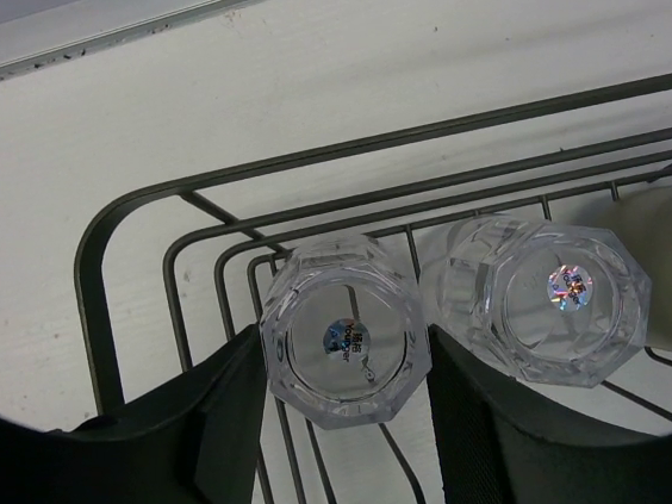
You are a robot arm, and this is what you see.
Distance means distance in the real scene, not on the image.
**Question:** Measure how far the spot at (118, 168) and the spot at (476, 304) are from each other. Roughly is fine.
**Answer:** 18 cm

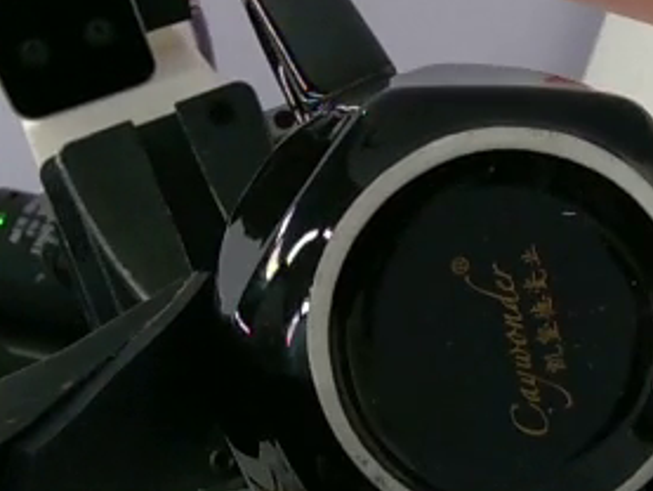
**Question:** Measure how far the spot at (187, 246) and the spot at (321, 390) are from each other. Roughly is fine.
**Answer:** 15 cm

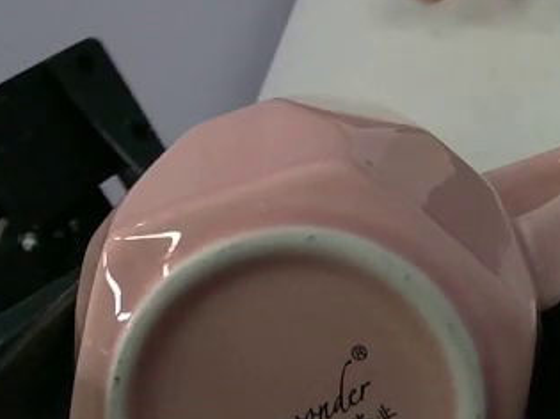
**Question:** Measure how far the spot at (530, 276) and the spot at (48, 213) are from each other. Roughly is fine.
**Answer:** 18 cm

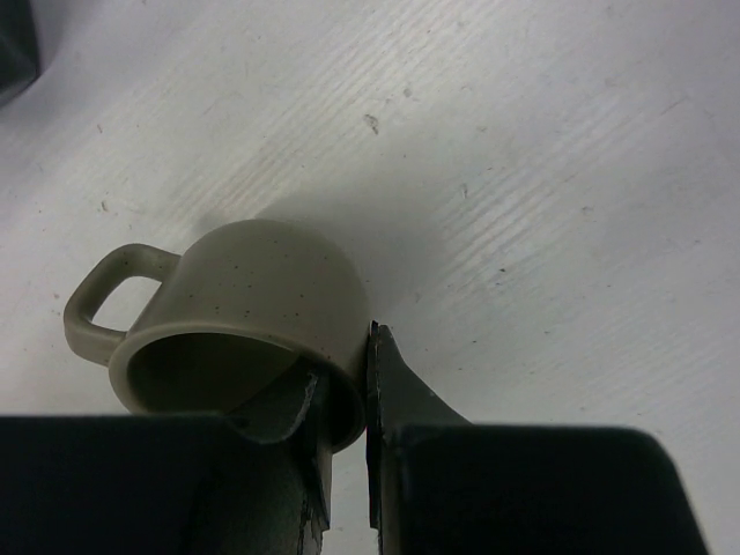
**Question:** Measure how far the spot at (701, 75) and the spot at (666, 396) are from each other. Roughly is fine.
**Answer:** 11 cm

